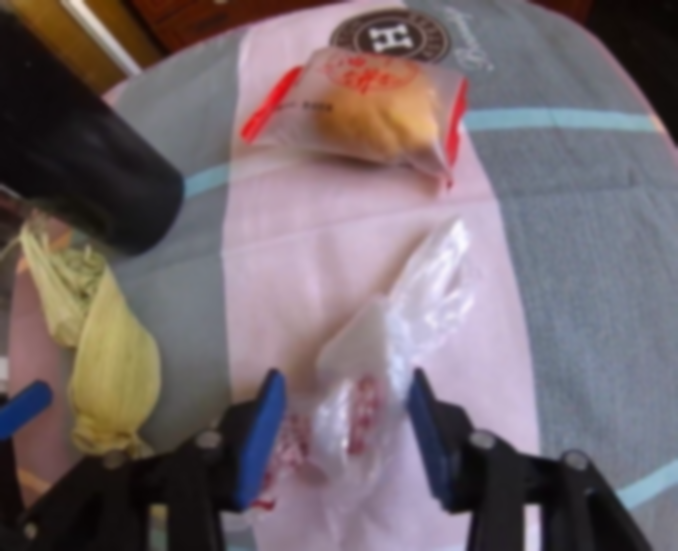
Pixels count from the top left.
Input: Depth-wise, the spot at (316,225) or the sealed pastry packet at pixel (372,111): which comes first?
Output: the sealed pastry packet at pixel (372,111)
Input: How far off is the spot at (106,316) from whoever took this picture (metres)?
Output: roughly 0.131 m
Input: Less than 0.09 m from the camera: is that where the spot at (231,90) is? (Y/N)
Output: N
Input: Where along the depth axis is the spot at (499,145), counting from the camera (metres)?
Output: roughly 0.146 m
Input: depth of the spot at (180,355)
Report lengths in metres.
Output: roughly 0.148 m
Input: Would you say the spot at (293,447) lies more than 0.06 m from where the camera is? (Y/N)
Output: Y
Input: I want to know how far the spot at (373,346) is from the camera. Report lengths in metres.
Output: roughly 0.108 m
